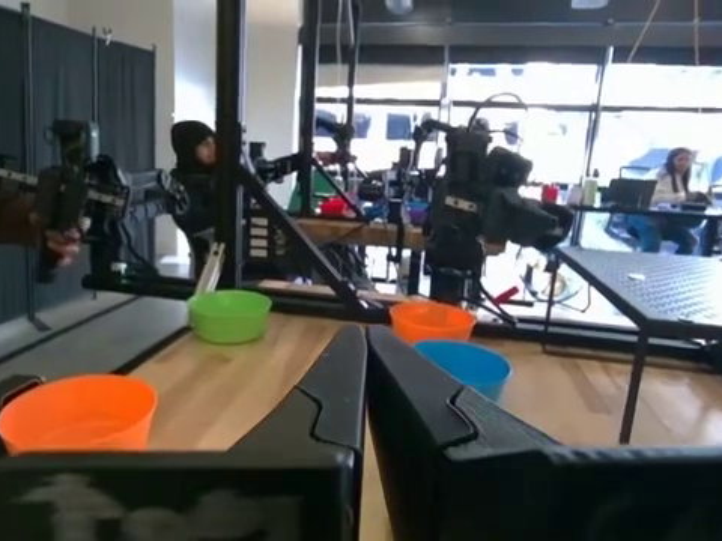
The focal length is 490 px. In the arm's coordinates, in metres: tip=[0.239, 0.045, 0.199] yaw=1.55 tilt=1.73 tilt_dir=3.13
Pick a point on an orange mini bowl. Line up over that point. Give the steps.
Orange mini bowl: at (84, 412)
Where the gripper would land: below the picture
Gap right in the picture ≈ -0.227 m
Gap up in the picture ≈ 0.298 m
Picture right, in the arm's axes = (cos(yaw), sin(yaw)) = (cos(1.55), sin(1.55)) = (0.021, 1.000)
Picture up, in the arm's axes = (-sin(yaw), cos(yaw)) = (-1.000, 0.021)
Move = gap right · picture right + gap up · picture up = -0.227 · (0.021, 1.000) + 0.298 · (-1.000, 0.021) = (-0.303, -0.221) m
Goal = tip + move = (0.239, 0.045) + (-0.303, -0.221) = (-0.064, -0.176) m
Distance to move = √((-0.303)² + (-0.221)²) = 0.375 m
Lined up before the move (within 0.02 m)? 0.375 ≥ 0.02, so no
